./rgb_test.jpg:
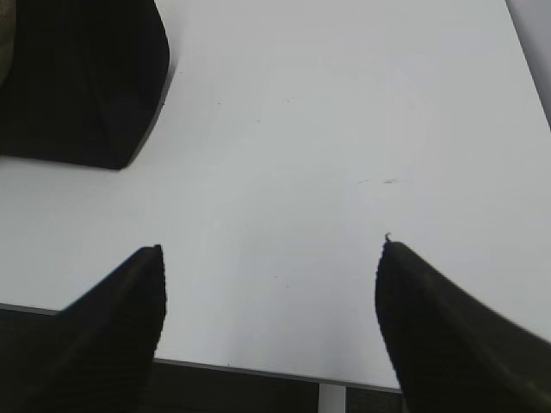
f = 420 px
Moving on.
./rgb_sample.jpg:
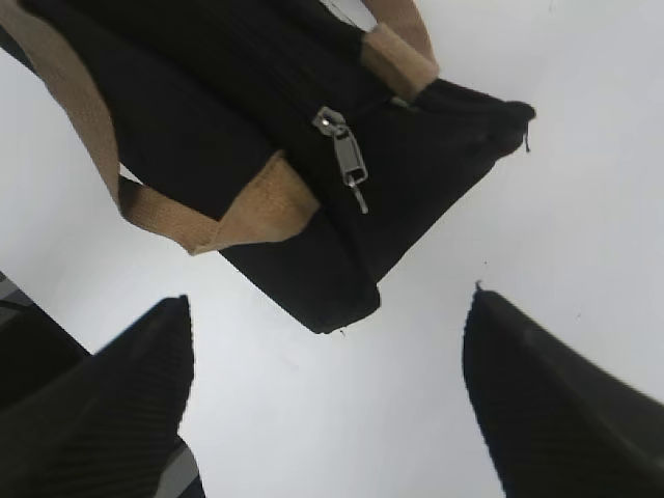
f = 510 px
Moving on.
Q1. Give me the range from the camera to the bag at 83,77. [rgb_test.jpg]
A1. 12.0 in

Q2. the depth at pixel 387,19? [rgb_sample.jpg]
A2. 13.3 in

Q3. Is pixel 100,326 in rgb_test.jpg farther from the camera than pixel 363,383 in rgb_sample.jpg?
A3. No

